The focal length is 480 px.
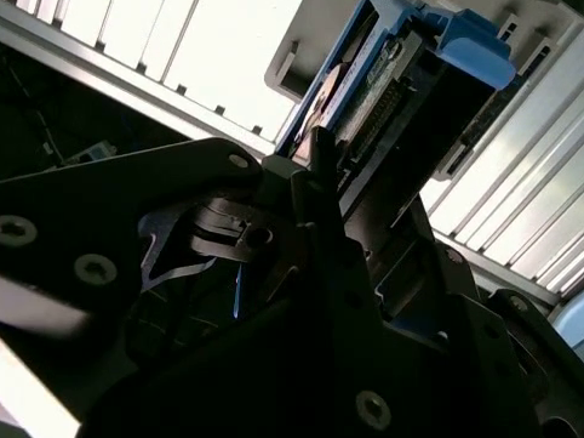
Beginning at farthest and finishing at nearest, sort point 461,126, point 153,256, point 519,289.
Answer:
point 519,289
point 461,126
point 153,256

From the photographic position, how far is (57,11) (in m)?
0.42

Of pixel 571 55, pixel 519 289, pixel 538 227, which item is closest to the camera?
pixel 571 55

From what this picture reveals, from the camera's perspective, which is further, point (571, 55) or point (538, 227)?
point (538, 227)

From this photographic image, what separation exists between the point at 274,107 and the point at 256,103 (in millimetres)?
17

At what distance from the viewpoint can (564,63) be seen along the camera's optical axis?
0.42 metres

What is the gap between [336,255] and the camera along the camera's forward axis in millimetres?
96

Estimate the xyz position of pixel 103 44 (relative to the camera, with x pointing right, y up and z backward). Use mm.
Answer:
(-171, 159, -438)

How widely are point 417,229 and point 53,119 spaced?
1413mm

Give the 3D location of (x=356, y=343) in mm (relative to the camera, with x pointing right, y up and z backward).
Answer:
(10, -20, -77)

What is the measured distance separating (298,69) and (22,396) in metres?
0.39

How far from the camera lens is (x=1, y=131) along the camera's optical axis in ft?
4.46

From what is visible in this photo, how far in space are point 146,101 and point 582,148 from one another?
42.7 centimetres

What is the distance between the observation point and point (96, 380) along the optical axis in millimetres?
69

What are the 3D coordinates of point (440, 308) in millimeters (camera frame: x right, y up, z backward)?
(33, -20, -105)

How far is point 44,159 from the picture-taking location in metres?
1.40

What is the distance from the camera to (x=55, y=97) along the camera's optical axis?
4.270 ft

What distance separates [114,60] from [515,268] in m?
0.47

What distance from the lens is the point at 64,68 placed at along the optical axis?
17.45 inches

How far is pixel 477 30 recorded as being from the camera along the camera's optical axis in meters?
0.11

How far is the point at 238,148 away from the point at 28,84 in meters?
1.40

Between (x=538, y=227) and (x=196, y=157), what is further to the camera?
(x=538, y=227)

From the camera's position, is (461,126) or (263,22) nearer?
(461,126)
